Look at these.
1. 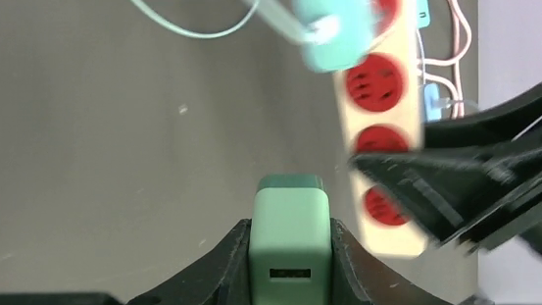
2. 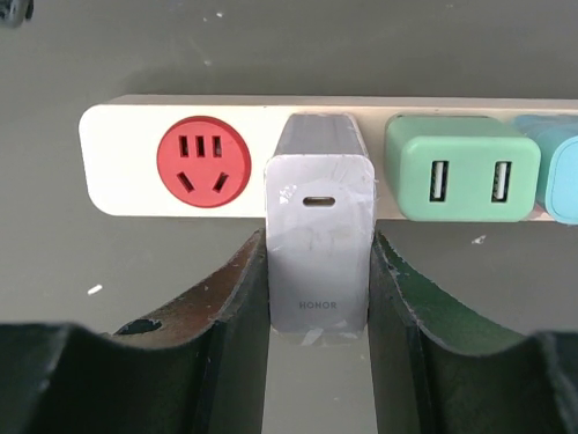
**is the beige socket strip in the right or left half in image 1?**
Right

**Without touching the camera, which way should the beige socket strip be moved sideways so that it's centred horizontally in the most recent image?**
Right

